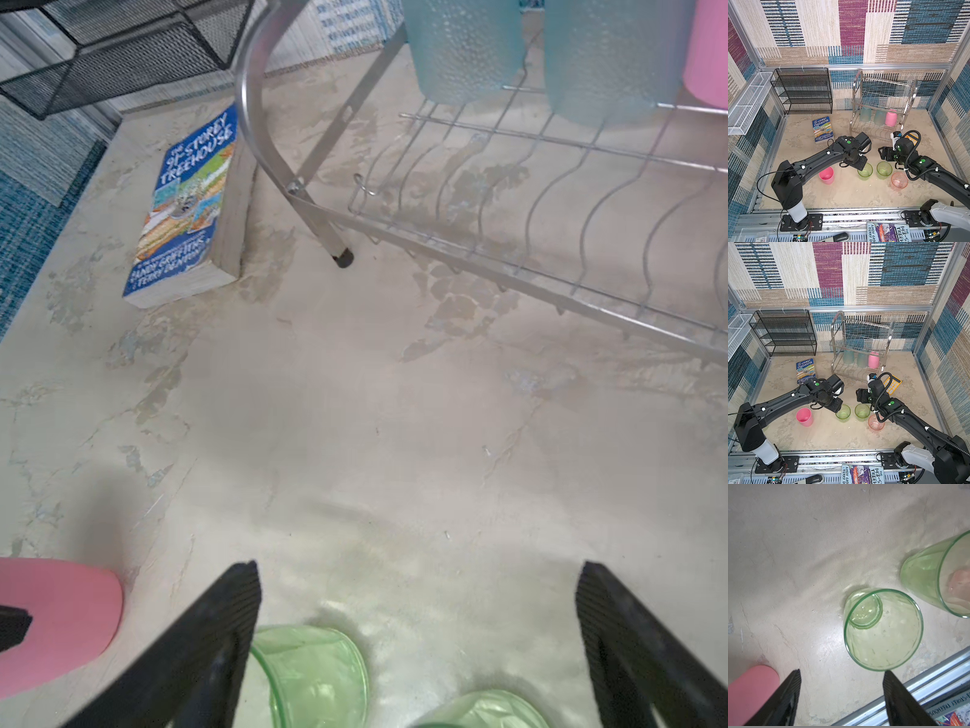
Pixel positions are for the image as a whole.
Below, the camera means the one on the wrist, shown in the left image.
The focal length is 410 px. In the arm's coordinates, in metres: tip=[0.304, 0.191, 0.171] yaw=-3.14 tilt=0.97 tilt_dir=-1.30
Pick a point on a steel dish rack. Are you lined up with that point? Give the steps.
Steel dish rack: pixel (585, 208)
Where the gripper would land if lowered straight down: (515, 581)
Offset right in the picture ~ 0.076 m
Offset up in the picture ~ 0.224 m
Picture right, in the arm's axes = (cos(yaw), sin(yaw)) = (cos(-3.14), sin(-3.14)) = (-1.000, -0.002)
Picture up, in the arm's axes = (-sin(yaw), cos(yaw)) = (0.002, -1.000)
Move = offset right * picture right + offset up * picture up = 0.076 * (-1.000, -0.002) + 0.224 * (0.002, -1.000) = (-0.076, -0.224) m
New position = tip + move = (0.304, 0.191) + (-0.076, -0.224) = (0.228, -0.033) m
Length of the move = sqrt((-0.076)**2 + (-0.224)**2) = 0.237 m
Lined up (within 0.02 m)? 0.237 >= 0.02, so no
